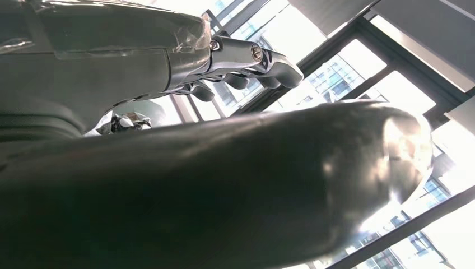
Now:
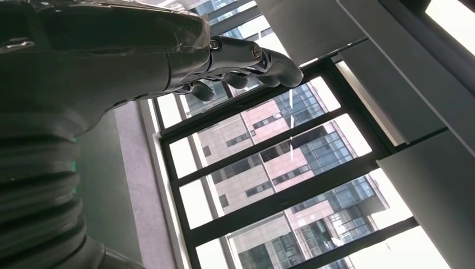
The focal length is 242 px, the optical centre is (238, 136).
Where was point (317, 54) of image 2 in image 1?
[346, 17]
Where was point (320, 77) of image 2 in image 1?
[355, 40]
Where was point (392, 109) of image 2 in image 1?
[452, 51]
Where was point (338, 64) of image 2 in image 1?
[373, 21]
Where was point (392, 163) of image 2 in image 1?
[465, 113]
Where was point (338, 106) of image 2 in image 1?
[384, 66]
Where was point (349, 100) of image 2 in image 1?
[396, 56]
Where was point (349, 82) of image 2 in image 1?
[391, 37]
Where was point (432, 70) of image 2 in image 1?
out of view
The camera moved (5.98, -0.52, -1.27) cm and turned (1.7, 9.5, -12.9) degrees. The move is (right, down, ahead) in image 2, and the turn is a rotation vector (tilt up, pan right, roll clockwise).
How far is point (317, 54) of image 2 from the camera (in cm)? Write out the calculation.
Same point in image 1: (346, 17)
Lens distortion: small
With the camera's turn undone = (346, 17) rotated by (-1.7, -9.5, 12.9) degrees = (321, 54)
Parallax in x = 321 - 317 = 4 px, too small to triangulate
Depth ≈ 278.8 cm
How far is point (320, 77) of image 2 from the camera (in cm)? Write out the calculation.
Same point in image 1: (355, 40)
Lens distortion: small
With the camera's turn undone = (355, 40) rotated by (-1.7, -9.5, 12.9) degrees = (324, 76)
Parallax in x = 324 - 320 = 4 px, too small to triangulate
Depth ≈ 291.0 cm
